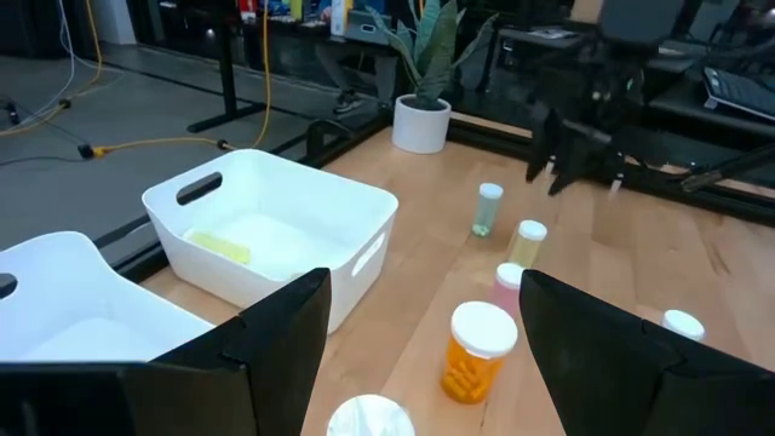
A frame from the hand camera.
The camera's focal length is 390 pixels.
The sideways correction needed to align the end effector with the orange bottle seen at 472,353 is 4 cm right.
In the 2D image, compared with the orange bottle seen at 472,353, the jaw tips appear higher.
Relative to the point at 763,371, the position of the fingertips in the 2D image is higher.
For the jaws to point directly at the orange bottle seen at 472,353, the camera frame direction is down.
